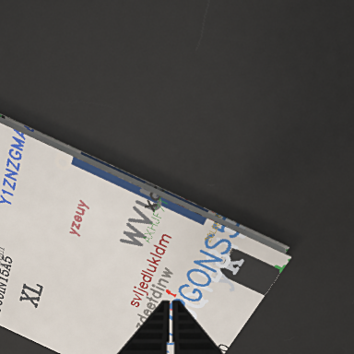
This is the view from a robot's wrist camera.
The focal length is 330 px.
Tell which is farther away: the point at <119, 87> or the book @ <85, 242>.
book @ <85, 242>
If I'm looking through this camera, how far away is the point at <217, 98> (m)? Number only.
0.163
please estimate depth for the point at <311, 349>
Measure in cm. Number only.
20.8
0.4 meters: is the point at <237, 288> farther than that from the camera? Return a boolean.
False
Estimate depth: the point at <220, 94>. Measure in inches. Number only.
6.4
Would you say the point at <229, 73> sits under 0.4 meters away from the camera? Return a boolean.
True
